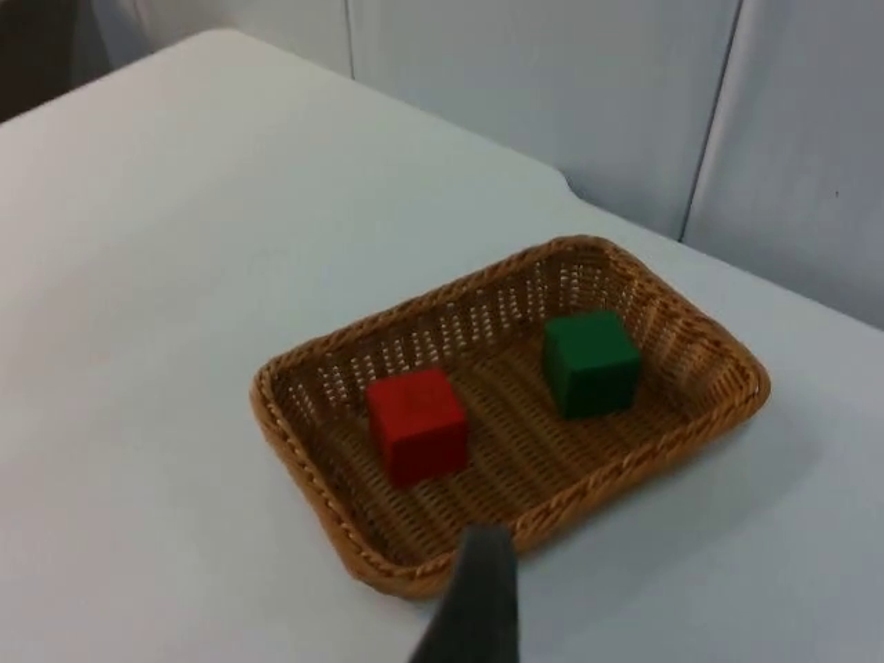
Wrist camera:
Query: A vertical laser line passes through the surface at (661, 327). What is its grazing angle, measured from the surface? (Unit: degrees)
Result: 19
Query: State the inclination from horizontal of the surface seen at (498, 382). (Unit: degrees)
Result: 0
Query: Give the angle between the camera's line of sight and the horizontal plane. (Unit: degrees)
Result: 44
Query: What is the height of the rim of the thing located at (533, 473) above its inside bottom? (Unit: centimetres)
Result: 5.7
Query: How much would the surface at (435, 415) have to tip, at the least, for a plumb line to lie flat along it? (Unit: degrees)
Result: 88
